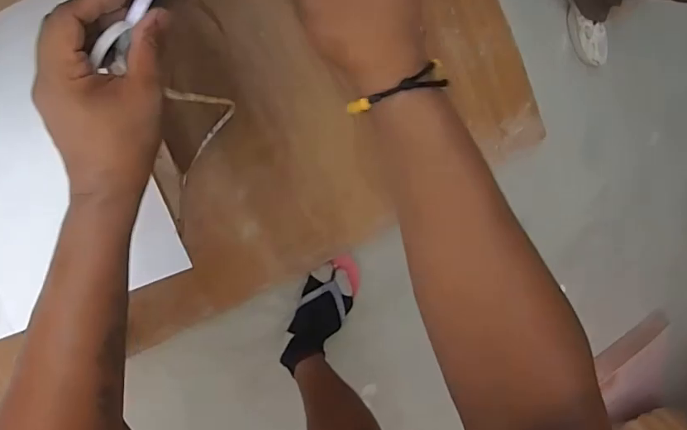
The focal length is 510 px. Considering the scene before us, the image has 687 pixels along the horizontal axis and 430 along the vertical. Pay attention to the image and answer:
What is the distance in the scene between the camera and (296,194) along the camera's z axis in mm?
865

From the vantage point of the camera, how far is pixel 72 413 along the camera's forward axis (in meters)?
0.25

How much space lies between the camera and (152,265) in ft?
1.57

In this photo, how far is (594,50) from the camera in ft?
3.41

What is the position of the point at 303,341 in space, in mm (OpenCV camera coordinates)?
(-73, 247, 978)

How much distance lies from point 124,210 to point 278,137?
0.56 metres

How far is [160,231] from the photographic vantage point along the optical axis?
1.553 ft

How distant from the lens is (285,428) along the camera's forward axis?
1.12 m

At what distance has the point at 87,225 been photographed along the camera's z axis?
273mm

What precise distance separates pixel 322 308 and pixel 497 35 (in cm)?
62.4

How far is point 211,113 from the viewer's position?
2.613ft

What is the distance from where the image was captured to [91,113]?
25.1 centimetres

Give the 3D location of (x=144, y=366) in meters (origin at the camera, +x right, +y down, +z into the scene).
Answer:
(-0.368, 0.290, 0.881)

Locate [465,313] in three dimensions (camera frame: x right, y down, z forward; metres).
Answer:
(0.073, 0.055, 0.286)
